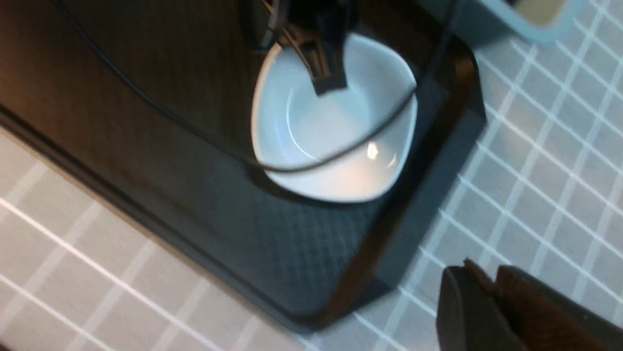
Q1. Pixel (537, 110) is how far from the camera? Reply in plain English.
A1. From where the picture was taken, pixel (537, 110) is about 17.4 in away.

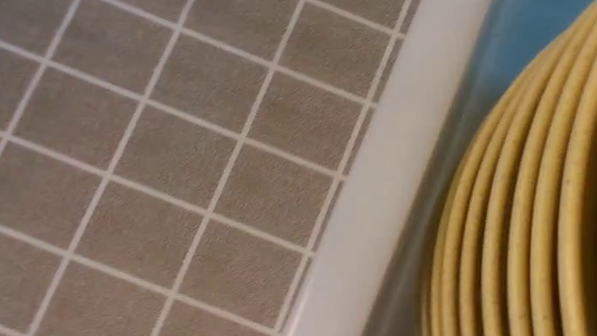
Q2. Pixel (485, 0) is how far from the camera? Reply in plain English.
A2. From where the picture was taken, pixel (485, 0) is about 9.6 in away.

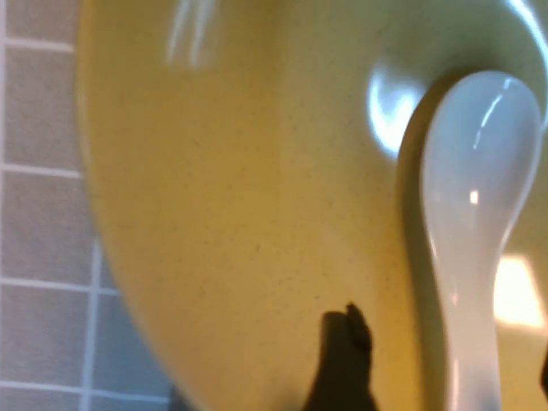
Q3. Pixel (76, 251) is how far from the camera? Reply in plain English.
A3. From where the picture was taken, pixel (76, 251) is about 8.2 in away.

